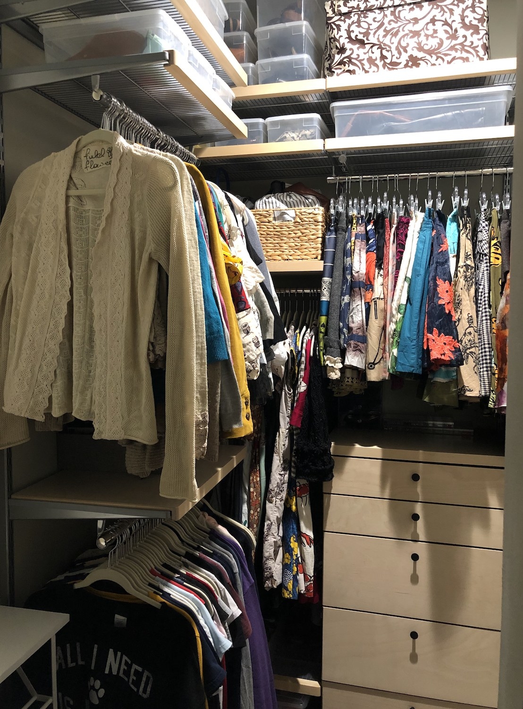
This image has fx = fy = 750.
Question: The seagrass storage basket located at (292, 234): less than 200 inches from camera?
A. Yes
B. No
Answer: A.

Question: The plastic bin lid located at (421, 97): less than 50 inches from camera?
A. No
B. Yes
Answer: A.

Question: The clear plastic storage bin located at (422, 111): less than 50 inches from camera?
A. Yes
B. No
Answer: B.

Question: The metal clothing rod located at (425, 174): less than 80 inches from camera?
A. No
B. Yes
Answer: A.

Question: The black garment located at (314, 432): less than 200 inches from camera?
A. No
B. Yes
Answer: B.

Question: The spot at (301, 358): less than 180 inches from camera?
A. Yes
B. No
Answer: A.

